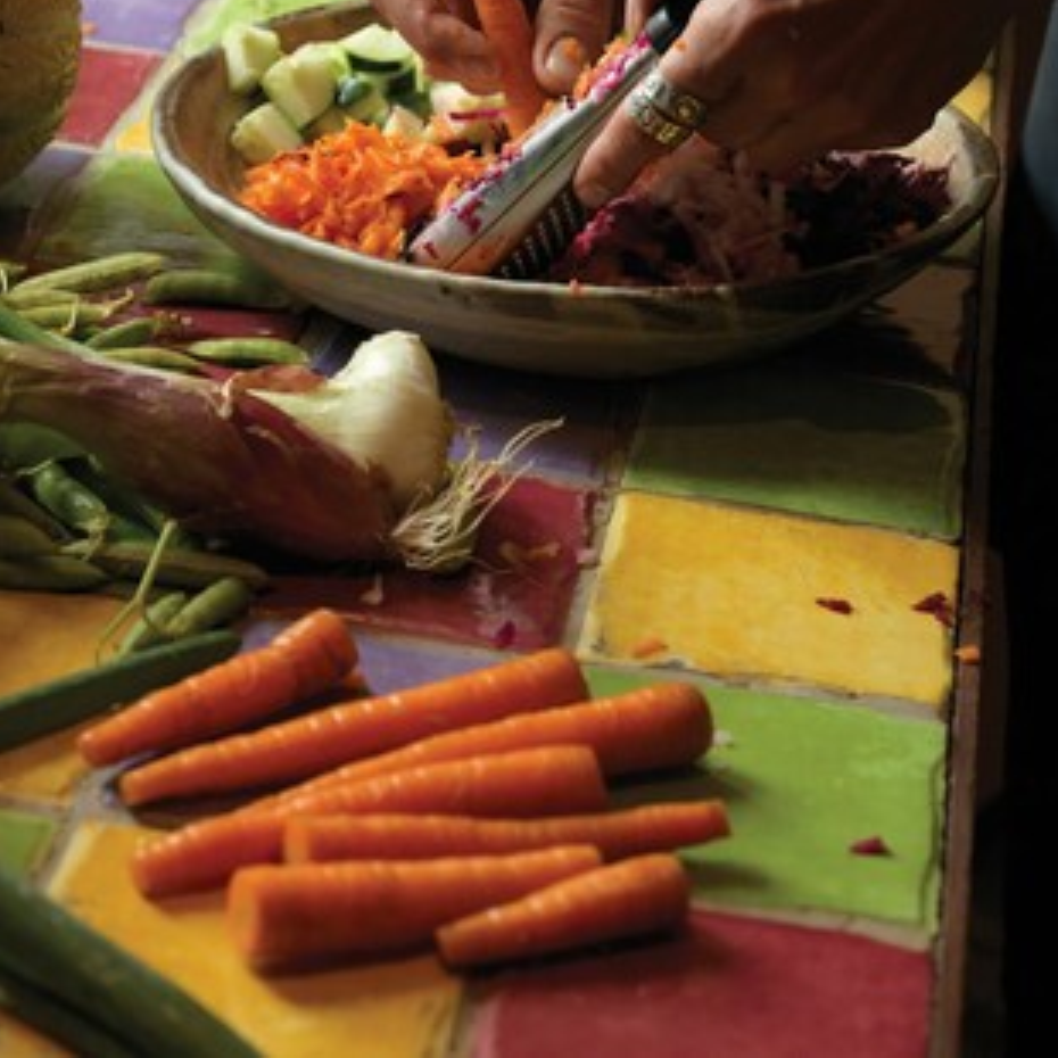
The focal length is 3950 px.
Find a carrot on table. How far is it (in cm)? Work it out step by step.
Pixel: (380, 793)
Edges: (131, 865), (595, 762)
Size in pixels = sqrt((595 - 131)**2 + (865 - 762)**2) = 475 px
Physical size ~ 13.3 cm
Distance = focal length * physical size / size in pixels = 3950 * 13.3 / 475 = 110.6 cm
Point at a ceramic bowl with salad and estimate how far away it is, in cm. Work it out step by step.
Pixel: (619, 288)
Edges: (155, 145), (960, 247)
Size in pixels = sqrt((960 - 155)**2 + (247 - 145)**2) = 811 px
Physical size ~ 28.4 cm
Distance = focal length * physical size / size in pixels = 3950 * 28.4 / 811 = 138.3 cm
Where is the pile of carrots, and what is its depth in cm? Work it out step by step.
Pixel: (414, 803)
Edges: (80, 749), (721, 824)
Size in pixels = sqrt((721 - 80)**2 + (824 - 749)**2) = 645 px
Physical size ~ 18.1 cm
Distance = focal length * physical size / size in pixels = 3950 * 18.1 / 645 = 110.8 cm
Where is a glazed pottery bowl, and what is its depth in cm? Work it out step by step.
Pixel: (540, 305)
Edges: (172, 182), (936, 257)
Size in pixels = sqrt((936 - 172)**2 + (257 - 182)**2) = 768 px
Physical size ~ 25.9 cm
Distance = focal length * physical size / size in pixels = 3950 * 25.9 / 768 = 133.2 cm
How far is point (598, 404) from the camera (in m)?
1.35
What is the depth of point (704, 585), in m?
1.25
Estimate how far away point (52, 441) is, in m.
1.23
